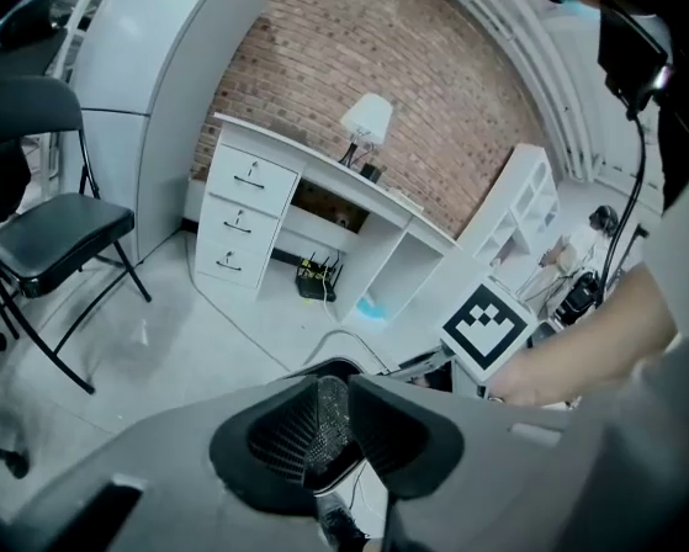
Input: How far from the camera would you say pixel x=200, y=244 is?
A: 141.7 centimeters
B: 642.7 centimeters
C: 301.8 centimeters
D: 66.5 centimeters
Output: D
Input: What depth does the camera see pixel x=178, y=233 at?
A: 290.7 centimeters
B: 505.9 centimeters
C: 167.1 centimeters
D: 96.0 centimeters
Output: D
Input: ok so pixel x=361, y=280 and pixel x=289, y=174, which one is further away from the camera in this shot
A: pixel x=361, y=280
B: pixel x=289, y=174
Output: A
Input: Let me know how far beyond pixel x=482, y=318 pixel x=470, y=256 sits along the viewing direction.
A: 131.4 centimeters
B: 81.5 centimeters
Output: A
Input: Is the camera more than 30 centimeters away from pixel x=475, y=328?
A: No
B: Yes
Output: A
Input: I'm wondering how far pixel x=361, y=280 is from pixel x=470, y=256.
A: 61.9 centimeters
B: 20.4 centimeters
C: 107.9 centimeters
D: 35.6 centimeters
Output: C
